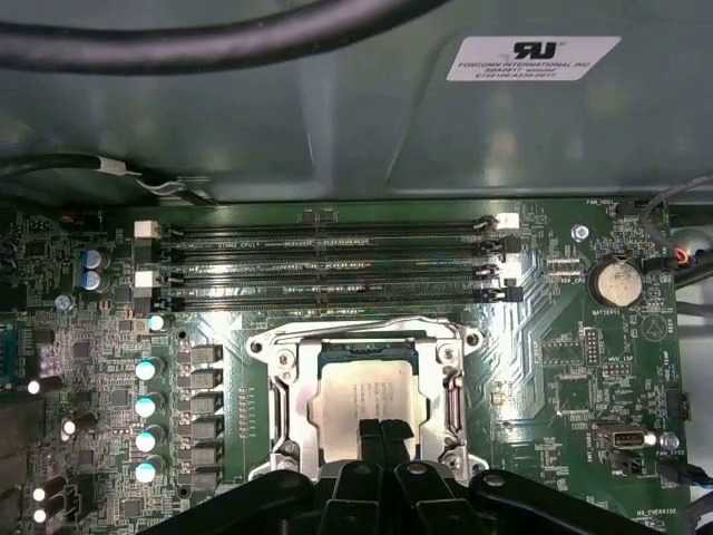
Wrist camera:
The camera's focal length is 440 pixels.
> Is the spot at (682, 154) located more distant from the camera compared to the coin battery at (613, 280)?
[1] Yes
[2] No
[2]
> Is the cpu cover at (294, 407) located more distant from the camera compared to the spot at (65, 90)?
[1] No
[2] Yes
[2]
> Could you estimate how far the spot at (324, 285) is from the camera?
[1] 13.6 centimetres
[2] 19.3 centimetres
[2]
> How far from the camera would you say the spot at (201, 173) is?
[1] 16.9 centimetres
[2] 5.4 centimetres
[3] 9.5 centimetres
[1]
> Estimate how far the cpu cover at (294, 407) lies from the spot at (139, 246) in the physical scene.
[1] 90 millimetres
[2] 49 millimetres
[1]
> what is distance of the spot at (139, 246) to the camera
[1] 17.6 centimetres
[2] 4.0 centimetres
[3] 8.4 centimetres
[1]
